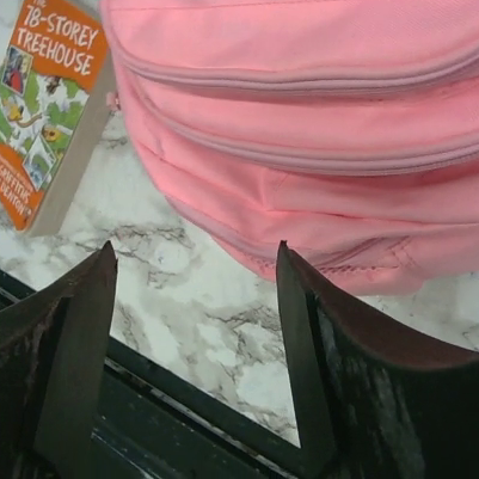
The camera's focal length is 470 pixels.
Give the lateral move that would center the gripper on the pink student bag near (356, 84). Tell me briefly.
About 6.2 cm to the right, I think.
